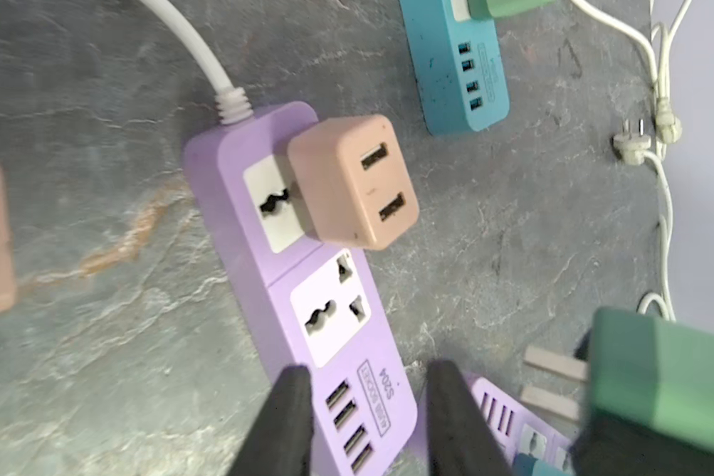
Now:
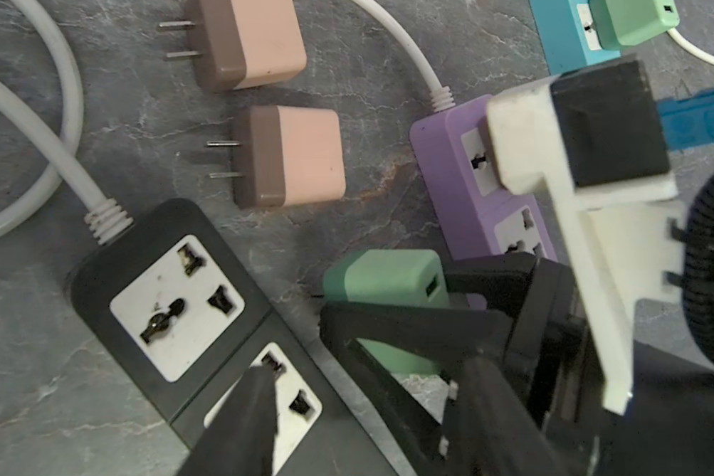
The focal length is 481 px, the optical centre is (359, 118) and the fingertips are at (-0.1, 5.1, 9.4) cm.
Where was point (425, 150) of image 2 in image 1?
[198, 185]
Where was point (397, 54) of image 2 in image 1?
[164, 37]
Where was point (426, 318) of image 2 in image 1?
out of view
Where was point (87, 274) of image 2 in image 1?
out of view
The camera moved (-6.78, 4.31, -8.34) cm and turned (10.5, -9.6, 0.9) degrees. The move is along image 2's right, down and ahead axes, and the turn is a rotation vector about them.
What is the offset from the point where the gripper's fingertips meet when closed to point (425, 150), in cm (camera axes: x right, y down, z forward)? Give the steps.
In image 1: (198, 185)
Lens distortion: small
Corrected for the turn = (198, 185) rotated by (-10.5, 9.6, -0.9) degrees = (281, 276)
Disparity in x = 281 - 425 = -144 px
Pixels from centre = 281 - 359 = -78 px
Depth = (focal length * move right - pixels from centre * move ahead) / disparity = (481 * (-6.78) - (-78) * (-8.34)) / (-144) = (-3261.18 - 650.52) / (-144) = -3911.7 / (-144) = 27.2 cm
Right of the camera = (x - centre x) * depth / focal length = (425 - 359) * 27.2 / 481 = 3.7 cm
Down from the camera = (y - centre y) * depth / focal length = (150 - 118) * 27.2 / 481 = 1.8 cm
Offset = (right, down, depth) - fingertips = (3.7, 1.8, 27.2) - (-0.1, 5.1, 9.4) = (3.8, -3.3, 17.8) cm
Between the fingers? no
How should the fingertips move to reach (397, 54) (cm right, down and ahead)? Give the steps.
In image 1: (164, 37)
Lens distortion: small
Corrected for the turn = (164, 37) rotated by (-10.5, 9.6, -0.9) degrees = (254, 130)
Disparity in x = 254 - 397 = -143 px
Pixels from centre = 254 - 359 = -105 px
Depth = (focal length * move right - pixels from centre * move ahead) / disparity = (481 * (-6.78) - (-105) * (-8.34)) / (-143) = (-3261.18 - 875.7) / (-143) = -4136.88 / (-143) = 28.9 cm
Right of the camera ~ 2.3 cm
Down from the camera ~ -3.6 cm
Offset = (right, down, depth) - fingertips = (2.3, -3.6, 28.9) - (-0.1, 5.1, 9.4) = (2.4, -8.7, 19.5) cm
Between the fingers? no
